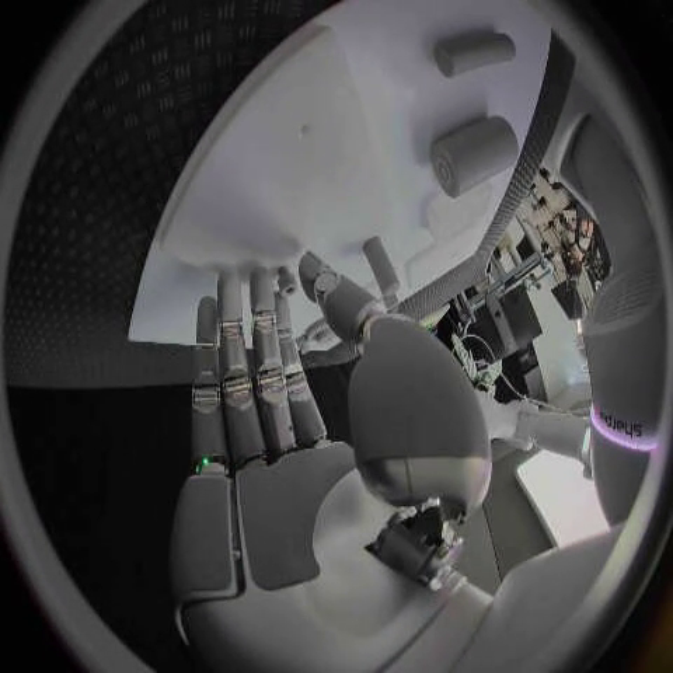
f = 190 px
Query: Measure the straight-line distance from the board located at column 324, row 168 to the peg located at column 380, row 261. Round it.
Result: 7 centimetres
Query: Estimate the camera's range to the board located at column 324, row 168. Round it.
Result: 8 centimetres
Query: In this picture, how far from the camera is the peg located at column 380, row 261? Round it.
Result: 14 centimetres
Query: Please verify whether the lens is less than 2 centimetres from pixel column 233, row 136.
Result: No
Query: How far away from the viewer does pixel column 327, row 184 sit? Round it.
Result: 9 centimetres
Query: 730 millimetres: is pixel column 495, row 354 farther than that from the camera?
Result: Yes
